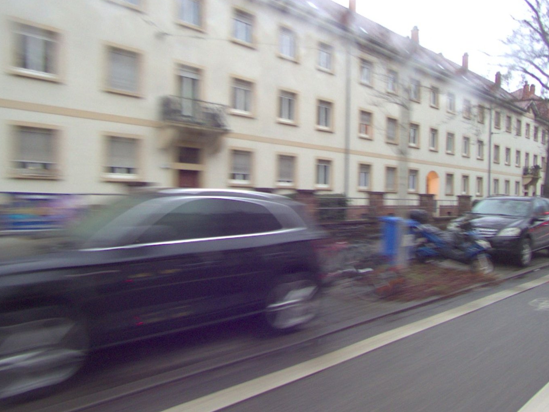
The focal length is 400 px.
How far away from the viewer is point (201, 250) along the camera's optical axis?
3976mm

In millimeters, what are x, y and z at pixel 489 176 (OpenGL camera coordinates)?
(18594, 2432, -35238)

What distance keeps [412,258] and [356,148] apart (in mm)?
13828

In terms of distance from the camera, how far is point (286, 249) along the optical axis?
469 cm

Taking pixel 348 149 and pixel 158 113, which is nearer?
pixel 158 113

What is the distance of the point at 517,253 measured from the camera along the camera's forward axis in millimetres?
10117

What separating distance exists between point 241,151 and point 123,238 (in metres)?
14.5

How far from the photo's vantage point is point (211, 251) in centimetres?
399

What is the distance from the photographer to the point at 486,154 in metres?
34.8

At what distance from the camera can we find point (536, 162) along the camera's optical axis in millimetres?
42990

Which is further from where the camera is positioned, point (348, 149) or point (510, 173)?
point (510, 173)

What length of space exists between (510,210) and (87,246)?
40.9 feet

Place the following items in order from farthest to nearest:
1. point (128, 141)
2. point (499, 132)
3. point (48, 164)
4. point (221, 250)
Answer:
point (499, 132), point (128, 141), point (48, 164), point (221, 250)

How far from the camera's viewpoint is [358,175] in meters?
23.1

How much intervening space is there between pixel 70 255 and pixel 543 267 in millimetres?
10902

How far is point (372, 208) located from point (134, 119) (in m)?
9.10

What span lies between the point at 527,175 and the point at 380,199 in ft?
114

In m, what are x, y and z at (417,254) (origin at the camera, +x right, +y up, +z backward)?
(3.39, -1.10, -9.64)

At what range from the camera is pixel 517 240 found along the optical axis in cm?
999

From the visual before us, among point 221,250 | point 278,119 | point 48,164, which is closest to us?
point 221,250

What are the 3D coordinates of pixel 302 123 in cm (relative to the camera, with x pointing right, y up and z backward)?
(136, 396, -2005)

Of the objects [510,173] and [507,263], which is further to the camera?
[510,173]

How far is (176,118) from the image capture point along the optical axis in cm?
1469
